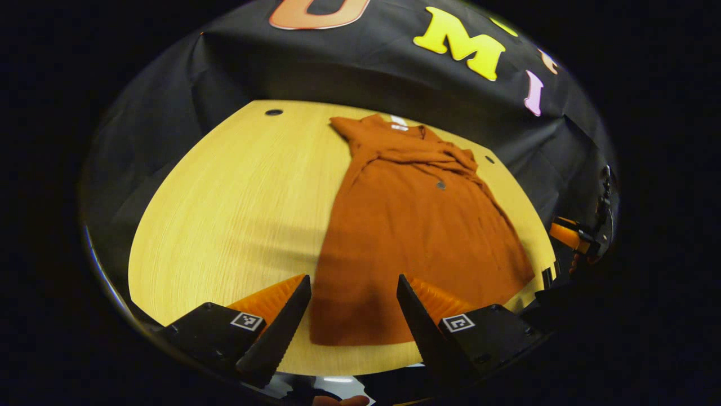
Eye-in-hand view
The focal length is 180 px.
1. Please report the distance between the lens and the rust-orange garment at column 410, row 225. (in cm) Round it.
about 26 cm
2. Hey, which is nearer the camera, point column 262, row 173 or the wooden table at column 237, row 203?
the wooden table at column 237, row 203
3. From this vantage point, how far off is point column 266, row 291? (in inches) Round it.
about 4 in
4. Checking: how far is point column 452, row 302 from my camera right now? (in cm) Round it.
about 9 cm
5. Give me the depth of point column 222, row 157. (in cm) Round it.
about 26 cm
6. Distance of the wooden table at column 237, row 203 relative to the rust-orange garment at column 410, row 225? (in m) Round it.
about 0.25 m
